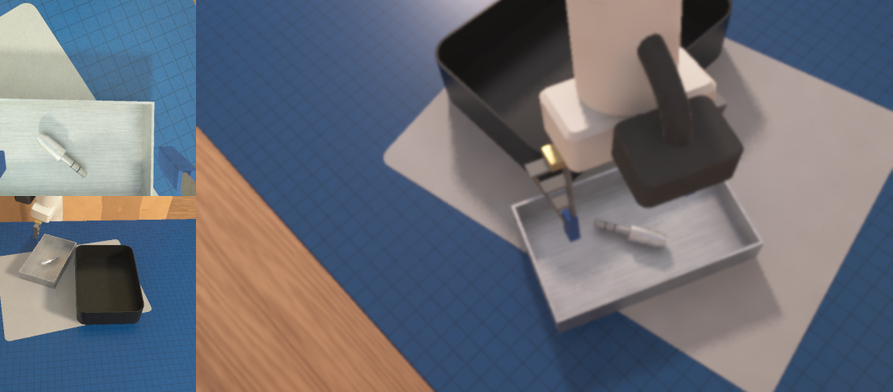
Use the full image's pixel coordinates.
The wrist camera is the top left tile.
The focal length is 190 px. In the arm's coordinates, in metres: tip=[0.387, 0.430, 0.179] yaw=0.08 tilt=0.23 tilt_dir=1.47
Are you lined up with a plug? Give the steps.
Plug: pixel (58, 153)
Going straight down, the gripper lands at: (77, 129)
Offset right in the picture: about -0.019 m
Offset up in the picture: about -0.020 m
Picture right, in the arm's axes = (cos(yaw), sin(yaw)) = (cos(0.08), sin(0.08)) = (0.997, 0.080)
Picture up, in the arm's axes = (-sin(yaw), cos(yaw)) = (-0.080, 0.997)
Move = offset right * picture right + offset up * picture up = -0.019 * (0.997, 0.080) + (-0.020) * (-0.080, 0.997) = (-0.017, -0.021) m
Target = tip + move = (0.387, 0.430) + (-0.017, -0.021) = (0.370, 0.409) m
Length of the move = sqrt((-0.017)^2 + (-0.021)^2) = 0.027 m
Lined up (within 0.02 m)? 0.027 >= 0.02, so no
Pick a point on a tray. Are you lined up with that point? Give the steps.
Tray: pixel (74, 127)
Going straight down, the gripper lands at: (77, 129)
Offset right in the picture: about -0.003 m
Offset up in the picture: about 0.002 m
Picture right, in the arm's axes = (cos(yaw), sin(yaw)) = (cos(0.08), sin(0.08)) = (0.997, 0.080)
Picture up, in the arm's axes = (-sin(yaw), cos(yaw)) = (-0.080, 0.997)
Move = offset right * picture right + offset up * picture up = -0.003 * (0.997, 0.080) + 0.002 * (-0.080, 0.997) = (-0.003, 0.002) m
Target = tip + move = (0.387, 0.430) + (-0.003, 0.002) = (0.384, 0.432) m
Length of the move = sqrt((-0.003)^2 + 0.002^2) = 0.004 m
Lined up (within 0.02 m)? 0.004 < 0.02, so yes
